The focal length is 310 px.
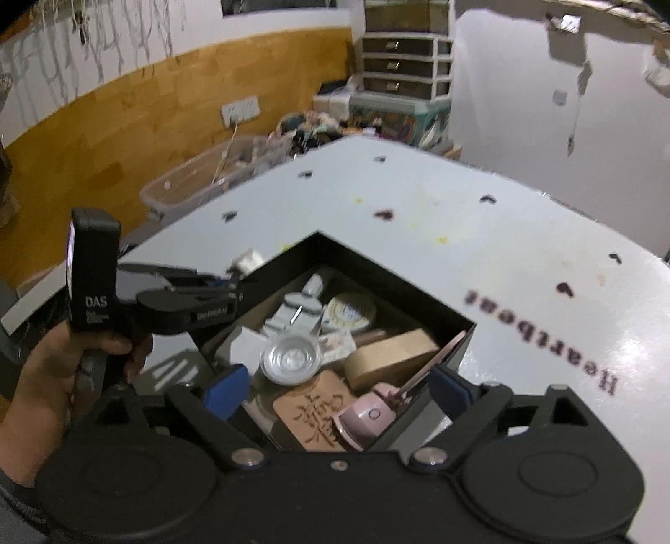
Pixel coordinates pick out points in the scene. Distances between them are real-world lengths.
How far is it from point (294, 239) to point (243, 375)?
1.141 ft

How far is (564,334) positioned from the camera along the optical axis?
0.295 m

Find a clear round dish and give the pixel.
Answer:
(291, 356)

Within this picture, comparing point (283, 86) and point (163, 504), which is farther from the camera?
point (283, 86)

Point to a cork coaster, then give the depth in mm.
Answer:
(312,412), 245 mm

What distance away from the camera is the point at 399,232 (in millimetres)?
445

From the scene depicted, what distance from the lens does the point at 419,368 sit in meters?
0.263

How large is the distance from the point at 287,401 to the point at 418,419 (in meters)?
0.117

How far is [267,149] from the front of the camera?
82.6 centimetres

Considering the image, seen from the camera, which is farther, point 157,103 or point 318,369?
point 157,103

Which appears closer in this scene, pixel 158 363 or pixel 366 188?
pixel 158 363

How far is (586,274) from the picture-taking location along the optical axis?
354 millimetres

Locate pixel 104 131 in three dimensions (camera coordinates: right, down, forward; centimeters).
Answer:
(-78.9, -52.7, 70.5)

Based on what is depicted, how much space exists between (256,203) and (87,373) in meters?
0.432

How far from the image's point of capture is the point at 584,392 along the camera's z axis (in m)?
0.242

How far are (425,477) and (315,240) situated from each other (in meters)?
0.311

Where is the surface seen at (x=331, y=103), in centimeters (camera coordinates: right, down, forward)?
(-4.6, -82.9, 120.9)

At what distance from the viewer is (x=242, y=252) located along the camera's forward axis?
0.442m

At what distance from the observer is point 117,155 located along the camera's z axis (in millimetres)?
786
